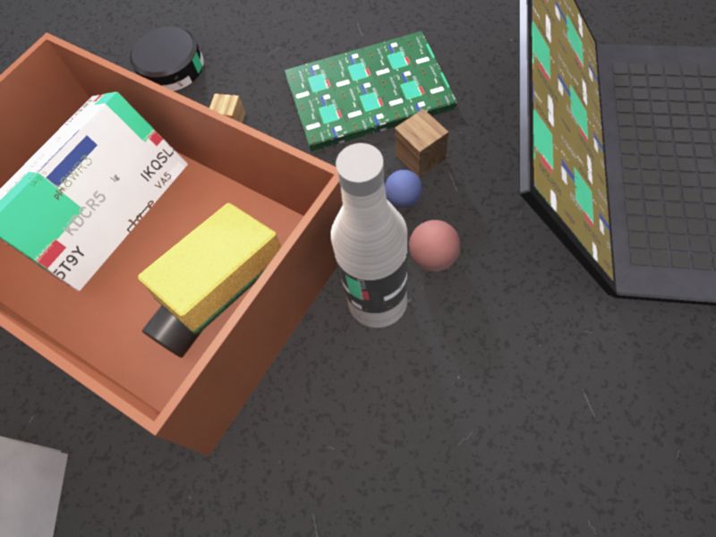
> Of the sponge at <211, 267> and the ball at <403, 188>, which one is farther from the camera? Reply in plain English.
The ball is further.
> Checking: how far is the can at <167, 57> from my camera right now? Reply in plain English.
That's 26.9 in.
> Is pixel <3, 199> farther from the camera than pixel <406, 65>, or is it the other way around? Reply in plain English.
That's pixel <406, 65>.
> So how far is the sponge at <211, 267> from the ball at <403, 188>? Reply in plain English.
My estimate is 8.3 in.
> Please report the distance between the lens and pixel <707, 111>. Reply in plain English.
24.0 in or so.
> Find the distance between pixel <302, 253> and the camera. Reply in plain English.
19.0 in or so.
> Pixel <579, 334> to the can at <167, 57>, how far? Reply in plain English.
About 22.5 in apart.
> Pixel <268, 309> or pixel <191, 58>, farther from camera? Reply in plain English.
Pixel <191, 58> is deeper.
